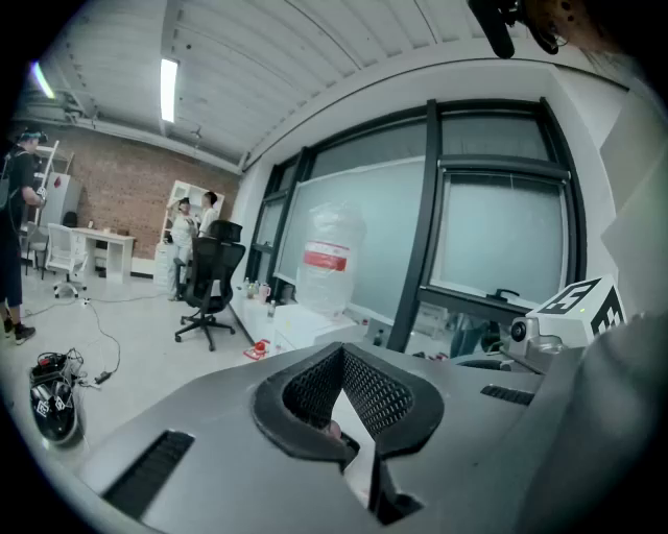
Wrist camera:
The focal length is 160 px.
The point at (239, 331) — depth?
5.5 feet

Depth reading at the point at (267, 257)?
7.8 feet

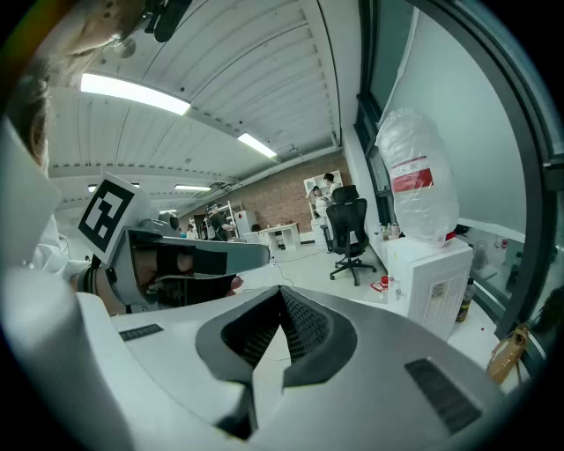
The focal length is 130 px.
The point at (329, 106) — depth?
6.4 feet

Depth reading at the point at (327, 214)?
5.1 feet

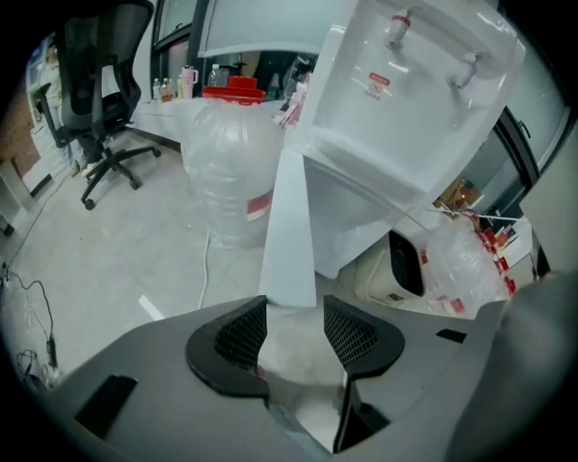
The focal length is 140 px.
The point at (247, 257) — depth?
1.6 feet

Depth reading at the point at (217, 303)?
1.2 feet

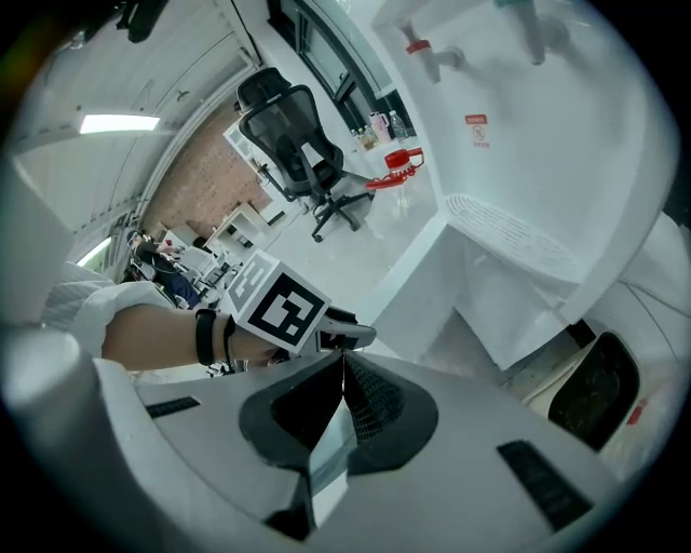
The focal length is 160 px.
The point at (212, 160) — depth?
7.3 feet

Depth reading at the point at (365, 149)?
4.2 feet

